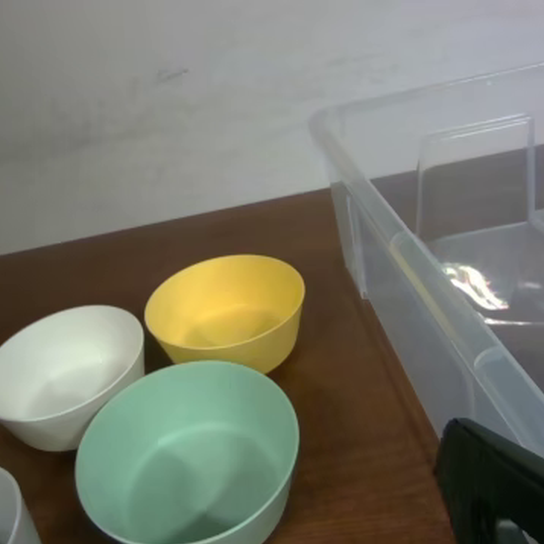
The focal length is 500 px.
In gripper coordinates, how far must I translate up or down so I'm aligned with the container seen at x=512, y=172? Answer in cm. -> Move the gripper 3.7 centimetres down.
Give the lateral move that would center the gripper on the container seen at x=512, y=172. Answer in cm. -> 26.8 centimetres right, roughly.
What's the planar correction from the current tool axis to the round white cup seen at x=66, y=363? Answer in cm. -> Shift 11.3 centimetres left and 16.5 centimetres down.
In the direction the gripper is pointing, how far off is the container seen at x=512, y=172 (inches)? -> About 14.1 inches along the axis.
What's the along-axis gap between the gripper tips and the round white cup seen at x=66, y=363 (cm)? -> Around 25.0 centimetres forward.
